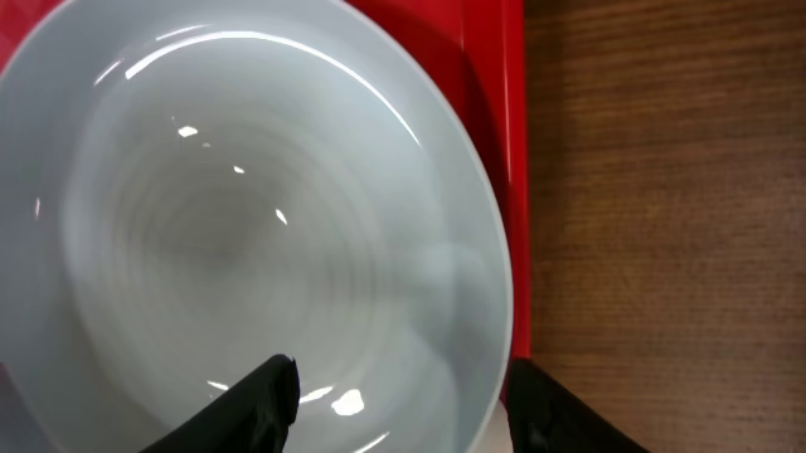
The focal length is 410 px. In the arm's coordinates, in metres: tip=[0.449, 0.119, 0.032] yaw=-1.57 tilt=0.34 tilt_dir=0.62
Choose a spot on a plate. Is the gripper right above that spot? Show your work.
Plate: at (249, 209)
Spot straight below the gripper: (421, 321)
Offset right in the picture ≈ -0.060 m
Offset up in the picture ≈ 0.033 m
Picture right, in the arm's axes = (cos(yaw), sin(yaw)) = (cos(-1.57), sin(-1.57)) = (0.001, -1.000)
Picture up, in the arm's axes = (-sin(yaw), cos(yaw)) = (1.000, 0.001)
Move = offset right × picture right + offset up × picture up = -0.060 × (0.001, -1.000) + 0.033 × (1.000, 0.001) = (0.033, 0.060) m
Goal = tip + move = (0.449, 0.119) + (0.033, 0.060) = (0.482, 0.179) m
Distance to move = √(0.033² + 0.060²) = 0.068 m
Lined up (within 0.02 m)? 0.068 ≥ 0.02, so no
